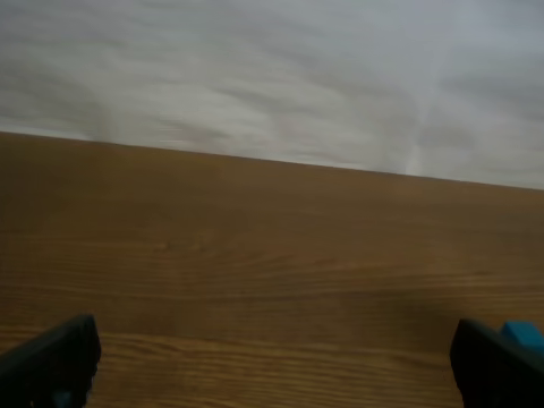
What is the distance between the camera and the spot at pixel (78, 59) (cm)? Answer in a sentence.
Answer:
Measured from the camera, the spot at pixel (78, 59) is 54.3 cm away.
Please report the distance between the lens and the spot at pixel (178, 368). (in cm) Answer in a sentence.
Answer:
From the lens, the spot at pixel (178, 368) is about 27.4 cm away.
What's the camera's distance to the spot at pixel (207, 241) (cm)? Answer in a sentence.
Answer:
In this image, the depth of the spot at pixel (207, 241) is roughly 41.4 cm.
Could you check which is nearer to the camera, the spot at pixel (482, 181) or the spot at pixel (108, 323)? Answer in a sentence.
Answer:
Between the spot at pixel (482, 181) and the spot at pixel (108, 323), the one closer to the camera is the spot at pixel (108, 323).
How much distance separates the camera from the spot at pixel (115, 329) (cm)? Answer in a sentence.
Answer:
Measured from the camera, the spot at pixel (115, 329) is 29.8 cm away.
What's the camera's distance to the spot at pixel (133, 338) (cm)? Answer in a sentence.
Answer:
The z-distance from the camera to the spot at pixel (133, 338) is 29.2 cm.
